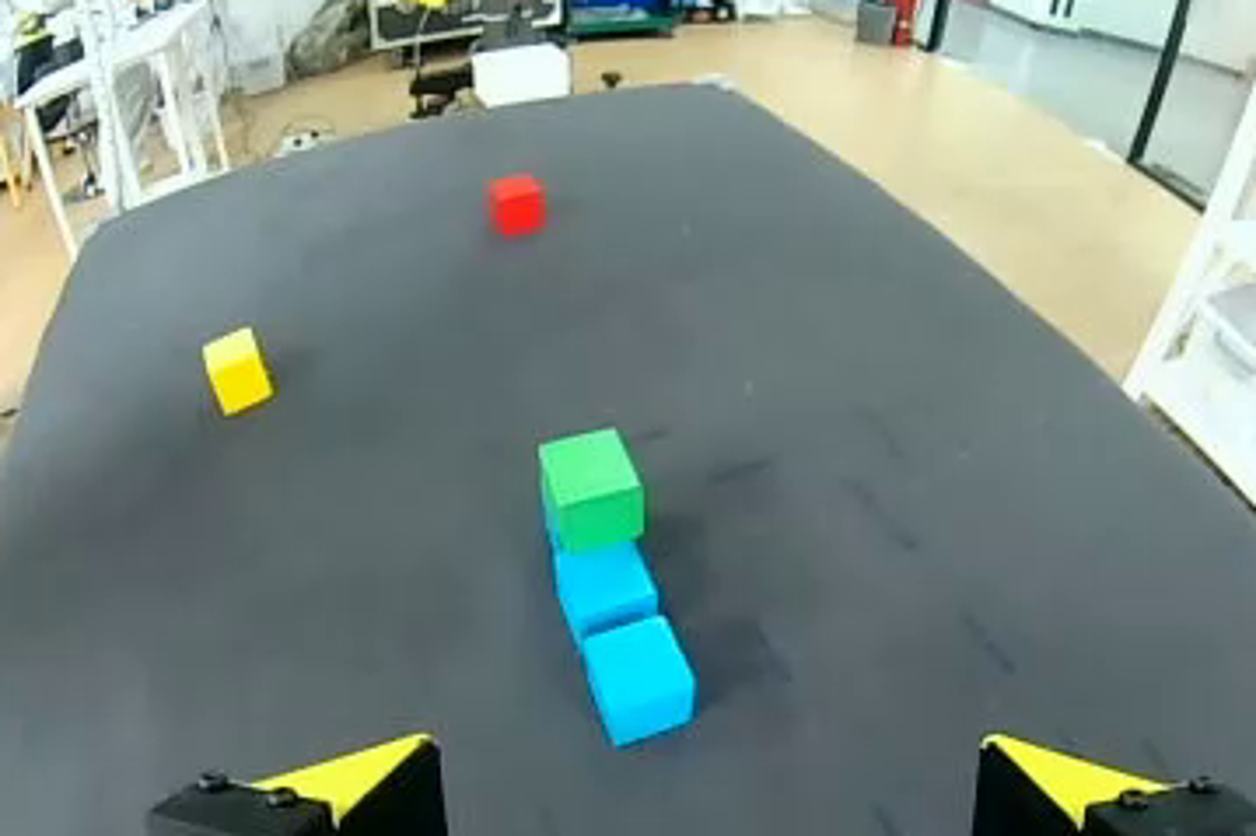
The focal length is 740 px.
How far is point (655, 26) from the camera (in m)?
3.407
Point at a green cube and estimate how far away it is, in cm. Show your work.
Position in the image: (593, 494)
Opposite edges: (580, 434), (603, 547)
Size in pixels = √((603 − 580)² + (547 − 434)²) = 115 px
Actual size ≈ 4.2 cm
Distance = focal length × actual size / size in pixels = 740 × 4.2 / 115 = 27.0 cm
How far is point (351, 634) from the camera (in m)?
0.263
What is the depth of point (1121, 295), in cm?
199.3
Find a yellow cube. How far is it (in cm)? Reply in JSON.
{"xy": [236, 358], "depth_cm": 32.1}
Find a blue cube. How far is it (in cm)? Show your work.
Position in the image: (638, 673)
Opposite edges: (593, 695), (686, 664)
Size in pixels = √((686 − 593)² + (695 − 664)²) = 98 px
Actual size ≈ 3.2 cm
Distance = focal length × actual size / size in pixels = 740 × 3.2 / 98 = 24.2 cm
